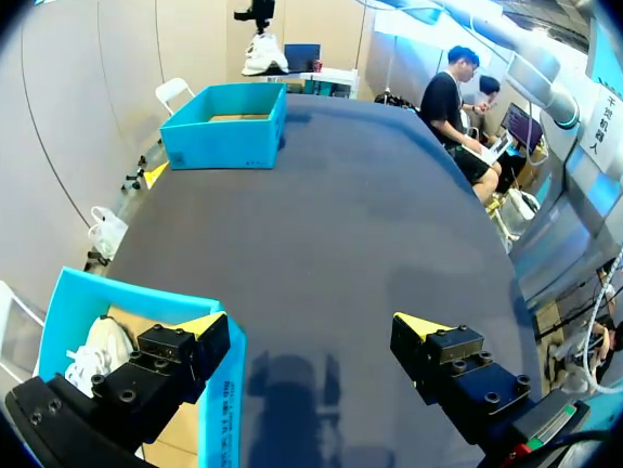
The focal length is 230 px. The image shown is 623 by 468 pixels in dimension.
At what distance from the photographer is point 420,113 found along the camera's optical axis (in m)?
1.302

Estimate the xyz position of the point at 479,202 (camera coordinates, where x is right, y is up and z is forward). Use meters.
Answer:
(0.534, 0.099, 0.581)

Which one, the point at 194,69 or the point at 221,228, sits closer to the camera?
the point at 221,228

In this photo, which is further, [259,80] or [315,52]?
[259,80]

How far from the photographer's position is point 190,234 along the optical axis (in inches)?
16.78

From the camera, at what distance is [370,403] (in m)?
0.263

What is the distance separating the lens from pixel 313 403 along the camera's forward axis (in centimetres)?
26.3

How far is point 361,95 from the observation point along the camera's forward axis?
2114mm

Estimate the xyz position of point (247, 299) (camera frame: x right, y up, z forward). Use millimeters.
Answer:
(-105, -108, 357)

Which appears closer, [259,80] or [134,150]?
[134,150]

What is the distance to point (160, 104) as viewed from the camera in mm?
1808

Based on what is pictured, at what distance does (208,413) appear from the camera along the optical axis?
14.5cm

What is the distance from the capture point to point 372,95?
2067 mm

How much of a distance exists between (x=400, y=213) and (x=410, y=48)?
206.6 centimetres

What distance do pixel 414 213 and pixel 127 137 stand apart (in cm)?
229.5

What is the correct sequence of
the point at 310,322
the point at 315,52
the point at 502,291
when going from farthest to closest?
the point at 315,52 > the point at 502,291 > the point at 310,322

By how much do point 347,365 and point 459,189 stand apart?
619mm

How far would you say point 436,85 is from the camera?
1.097m

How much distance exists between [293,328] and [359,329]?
105mm

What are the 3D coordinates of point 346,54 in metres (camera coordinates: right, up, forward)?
(0.350, 1.808, 1.774)

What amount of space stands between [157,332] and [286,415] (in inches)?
11.18

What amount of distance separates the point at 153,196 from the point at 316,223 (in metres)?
0.428

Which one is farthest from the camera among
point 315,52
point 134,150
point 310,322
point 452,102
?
point 134,150
